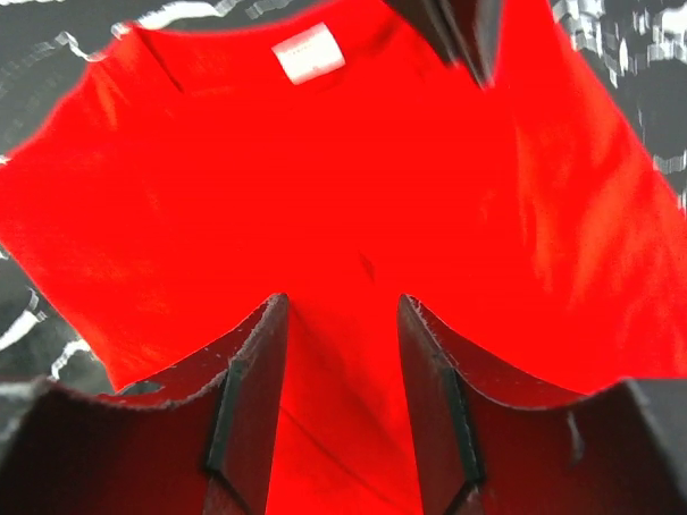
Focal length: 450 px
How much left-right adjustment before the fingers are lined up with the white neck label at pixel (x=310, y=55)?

Left by 1.3cm

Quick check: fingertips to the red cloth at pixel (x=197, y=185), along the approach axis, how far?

5.8cm

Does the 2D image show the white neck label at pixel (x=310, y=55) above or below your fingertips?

Above

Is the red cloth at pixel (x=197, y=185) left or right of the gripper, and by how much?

Left by 6.0cm

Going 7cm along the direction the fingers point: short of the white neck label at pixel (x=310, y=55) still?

Yes

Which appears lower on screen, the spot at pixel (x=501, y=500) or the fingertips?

The spot at pixel (x=501, y=500)

